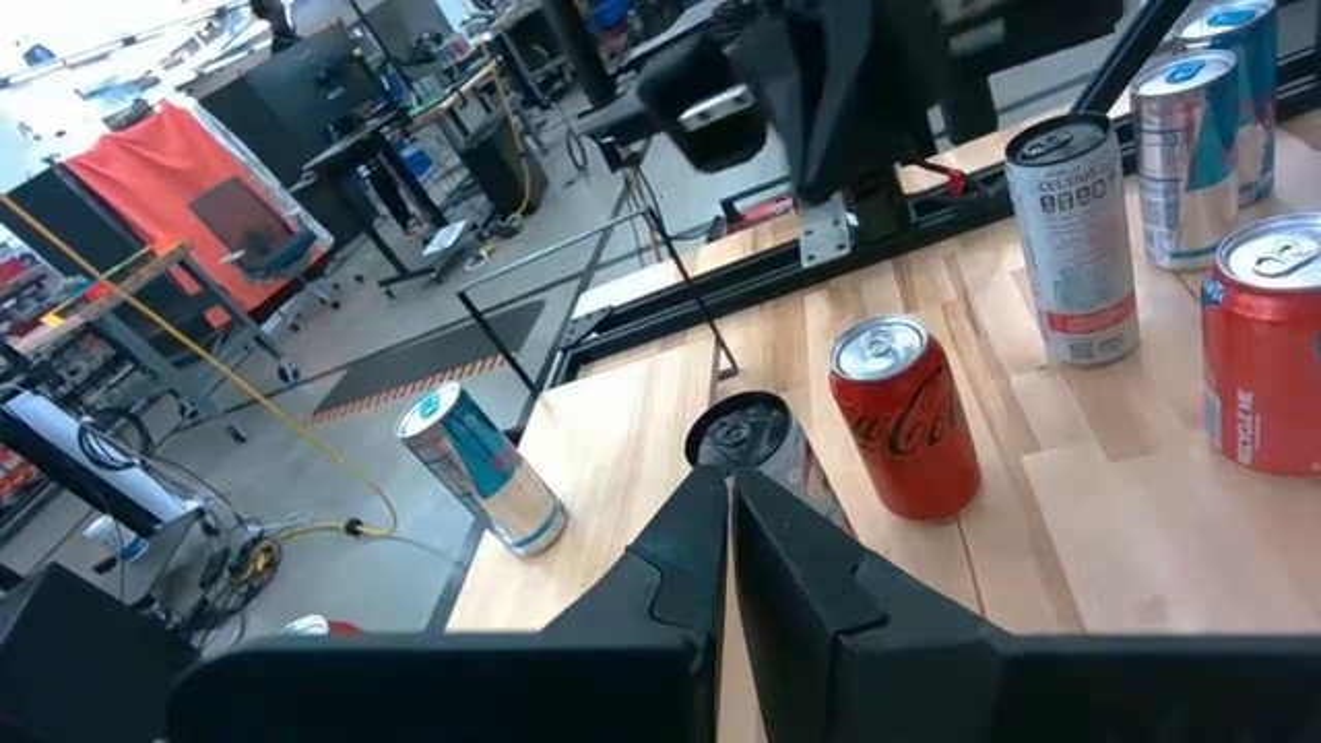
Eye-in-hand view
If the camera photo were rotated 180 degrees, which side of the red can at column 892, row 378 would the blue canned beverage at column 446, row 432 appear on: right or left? right
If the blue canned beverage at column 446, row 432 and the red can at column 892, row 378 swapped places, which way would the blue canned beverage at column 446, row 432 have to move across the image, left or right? right
